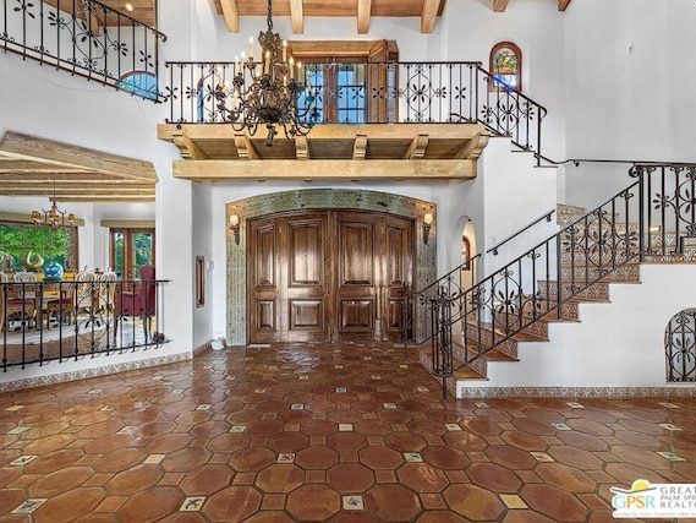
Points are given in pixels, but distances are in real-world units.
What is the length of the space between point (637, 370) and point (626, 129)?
426 centimetres

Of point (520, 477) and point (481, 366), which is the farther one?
point (481, 366)

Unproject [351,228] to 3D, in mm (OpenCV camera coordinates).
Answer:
(51, -621, 6386)

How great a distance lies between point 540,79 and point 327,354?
6.05 m

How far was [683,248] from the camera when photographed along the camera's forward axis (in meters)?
3.79

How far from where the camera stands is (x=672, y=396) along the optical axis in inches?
146

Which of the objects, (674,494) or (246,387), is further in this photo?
(246,387)

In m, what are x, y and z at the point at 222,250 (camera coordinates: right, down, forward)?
(-2.33, -0.20, 6.12)

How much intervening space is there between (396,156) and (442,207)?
1.38 metres

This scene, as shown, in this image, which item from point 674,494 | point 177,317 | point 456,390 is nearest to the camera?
point 674,494

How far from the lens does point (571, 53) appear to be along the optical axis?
620cm

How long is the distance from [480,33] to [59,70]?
6.43 m

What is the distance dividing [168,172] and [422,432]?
480 cm

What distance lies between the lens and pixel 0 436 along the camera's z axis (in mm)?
2622

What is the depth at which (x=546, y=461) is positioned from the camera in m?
2.47

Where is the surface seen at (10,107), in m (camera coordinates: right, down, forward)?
(-3.78, -1.72, 3.61)

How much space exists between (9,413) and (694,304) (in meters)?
6.91

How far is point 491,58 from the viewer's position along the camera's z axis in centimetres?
624

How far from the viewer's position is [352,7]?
20.7ft

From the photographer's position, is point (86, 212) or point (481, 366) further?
point (86, 212)

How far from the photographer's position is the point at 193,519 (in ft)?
5.92

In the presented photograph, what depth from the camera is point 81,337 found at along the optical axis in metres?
5.48

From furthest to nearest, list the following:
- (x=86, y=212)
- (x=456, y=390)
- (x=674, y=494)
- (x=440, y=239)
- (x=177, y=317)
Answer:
(x=86, y=212), (x=440, y=239), (x=177, y=317), (x=456, y=390), (x=674, y=494)
